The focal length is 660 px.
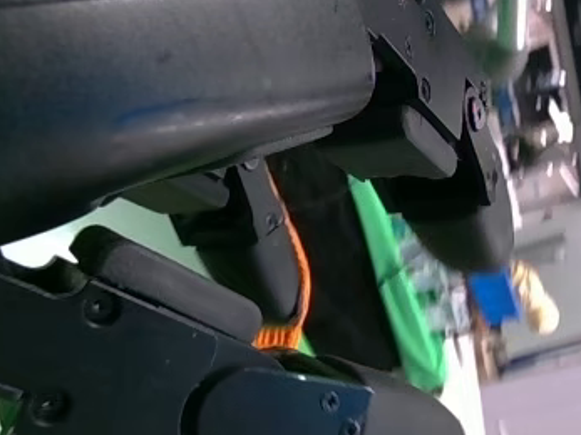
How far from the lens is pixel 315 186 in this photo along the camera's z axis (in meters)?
1.06

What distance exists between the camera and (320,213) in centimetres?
107.1

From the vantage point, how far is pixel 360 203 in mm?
1061

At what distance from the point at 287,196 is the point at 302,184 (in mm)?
31

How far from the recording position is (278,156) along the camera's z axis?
1.04 m

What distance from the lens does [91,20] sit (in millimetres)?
60

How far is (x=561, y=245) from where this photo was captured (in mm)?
1589

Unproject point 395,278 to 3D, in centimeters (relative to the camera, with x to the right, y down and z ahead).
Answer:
(17.9, 10.3, 110.5)

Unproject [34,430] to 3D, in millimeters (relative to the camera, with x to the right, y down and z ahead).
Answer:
(-27, 23, 73)

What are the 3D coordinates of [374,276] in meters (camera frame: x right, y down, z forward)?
(0.142, 0.100, 1.106)

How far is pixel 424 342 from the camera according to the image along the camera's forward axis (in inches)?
44.95

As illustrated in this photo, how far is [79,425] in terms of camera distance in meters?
0.08

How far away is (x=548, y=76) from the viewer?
5.47 meters
